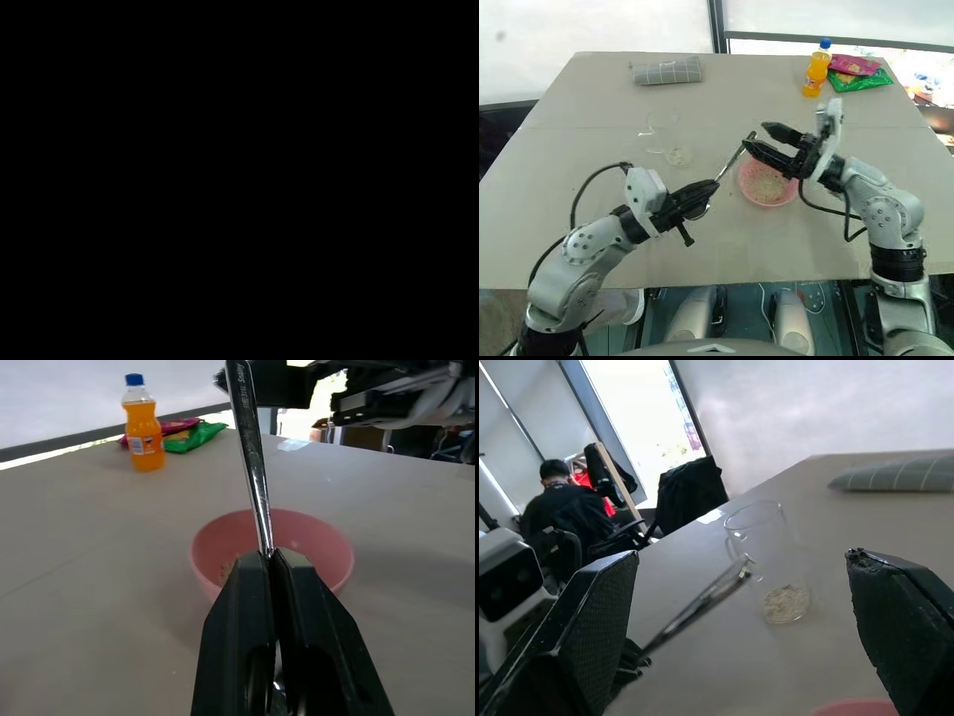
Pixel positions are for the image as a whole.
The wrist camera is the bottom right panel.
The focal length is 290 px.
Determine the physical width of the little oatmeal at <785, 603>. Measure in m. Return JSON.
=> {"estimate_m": 0.039}
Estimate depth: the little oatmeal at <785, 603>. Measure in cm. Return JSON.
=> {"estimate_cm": 34.7}
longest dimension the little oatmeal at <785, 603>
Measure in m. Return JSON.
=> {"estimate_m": 0.057}
